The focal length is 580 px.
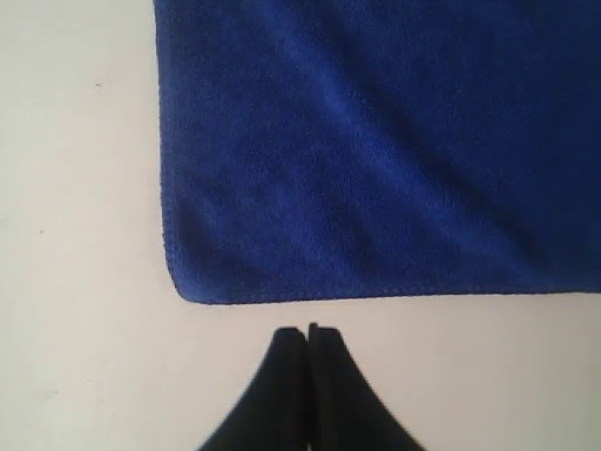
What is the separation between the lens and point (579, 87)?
29.4 cm

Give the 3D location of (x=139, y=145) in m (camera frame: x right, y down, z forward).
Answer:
(-0.079, -0.040, 0.284)

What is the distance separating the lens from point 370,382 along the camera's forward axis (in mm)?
296

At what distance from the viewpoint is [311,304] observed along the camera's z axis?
0.294 metres

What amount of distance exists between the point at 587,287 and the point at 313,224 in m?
0.143

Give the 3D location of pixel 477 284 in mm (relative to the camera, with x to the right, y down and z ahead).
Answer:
(88, 29, 288)

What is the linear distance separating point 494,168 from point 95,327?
0.696ft

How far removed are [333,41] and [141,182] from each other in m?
0.117

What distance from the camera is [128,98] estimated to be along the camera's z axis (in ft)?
0.928

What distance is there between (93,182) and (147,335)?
3.13 inches

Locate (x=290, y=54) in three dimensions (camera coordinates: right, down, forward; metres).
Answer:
(-0.005, -0.082, 0.277)

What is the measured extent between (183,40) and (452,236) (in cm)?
16.0

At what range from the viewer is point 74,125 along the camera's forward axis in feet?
0.923

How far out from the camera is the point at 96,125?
0.282 metres

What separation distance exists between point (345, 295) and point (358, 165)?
6.4 cm

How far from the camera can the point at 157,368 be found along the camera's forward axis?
0.287 meters

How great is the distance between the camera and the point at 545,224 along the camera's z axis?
29.2 centimetres

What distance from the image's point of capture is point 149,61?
0.283 m
